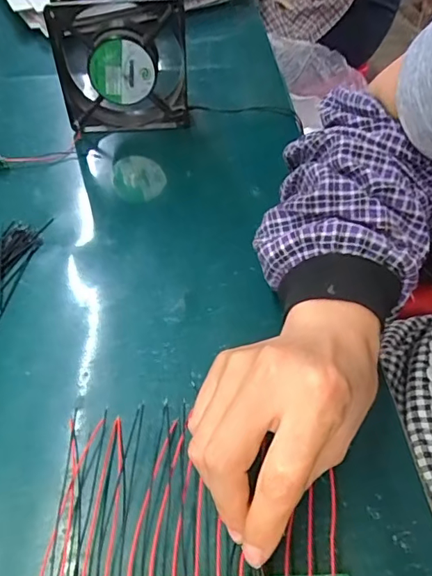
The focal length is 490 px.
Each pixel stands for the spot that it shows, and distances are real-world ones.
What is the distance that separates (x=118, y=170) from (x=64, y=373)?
0.920 feet

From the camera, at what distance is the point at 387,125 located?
1.153ft

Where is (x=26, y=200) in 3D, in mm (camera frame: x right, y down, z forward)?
(-170, -79, 434)

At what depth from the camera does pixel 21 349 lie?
33.1cm

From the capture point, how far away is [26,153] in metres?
0.49

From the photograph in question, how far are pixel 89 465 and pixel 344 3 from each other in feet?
3.16

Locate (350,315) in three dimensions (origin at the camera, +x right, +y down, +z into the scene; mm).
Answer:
(76, 16, 279)

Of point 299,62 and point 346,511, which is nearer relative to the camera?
point 346,511

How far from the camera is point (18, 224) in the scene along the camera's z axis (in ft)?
1.34

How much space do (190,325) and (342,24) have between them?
2.785 feet

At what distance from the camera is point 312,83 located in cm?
97.7

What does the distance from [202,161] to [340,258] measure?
23.7 cm

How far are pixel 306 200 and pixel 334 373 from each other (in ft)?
0.48

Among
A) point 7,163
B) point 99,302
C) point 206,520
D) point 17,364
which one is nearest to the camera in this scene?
point 206,520

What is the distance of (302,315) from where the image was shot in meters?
0.29

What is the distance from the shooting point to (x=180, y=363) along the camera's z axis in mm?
323

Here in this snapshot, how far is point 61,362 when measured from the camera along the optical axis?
1.064 ft

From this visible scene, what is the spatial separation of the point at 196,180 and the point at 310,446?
12.83 inches

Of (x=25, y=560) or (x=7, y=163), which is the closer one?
(x=25, y=560)

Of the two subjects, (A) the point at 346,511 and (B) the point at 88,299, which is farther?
(B) the point at 88,299

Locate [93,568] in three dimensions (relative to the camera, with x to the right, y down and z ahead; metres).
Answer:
(-0.063, 0.144, 0.241)

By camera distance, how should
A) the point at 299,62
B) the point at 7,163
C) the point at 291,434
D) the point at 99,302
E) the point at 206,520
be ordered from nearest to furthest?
1. the point at 291,434
2. the point at 206,520
3. the point at 99,302
4. the point at 7,163
5. the point at 299,62

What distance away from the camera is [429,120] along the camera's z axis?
1.038 feet
